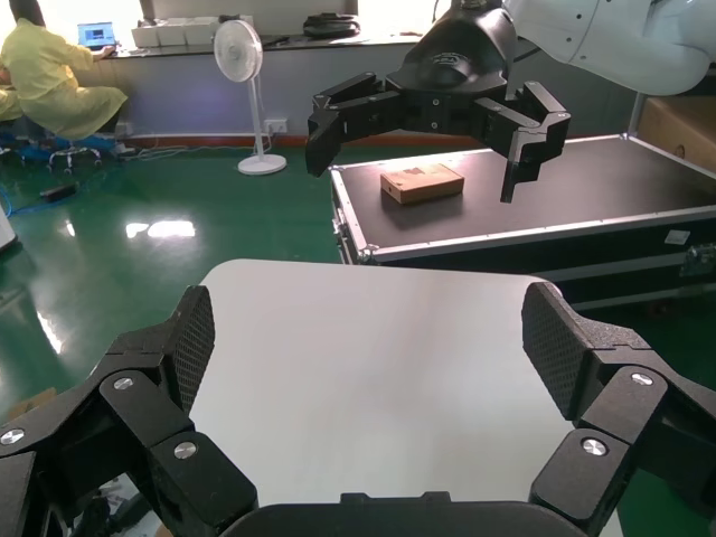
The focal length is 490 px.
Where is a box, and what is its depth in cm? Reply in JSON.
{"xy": [418, 184], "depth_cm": 159.5}
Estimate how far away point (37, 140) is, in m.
3.845
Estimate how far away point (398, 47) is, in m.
3.463
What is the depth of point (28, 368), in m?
1.840
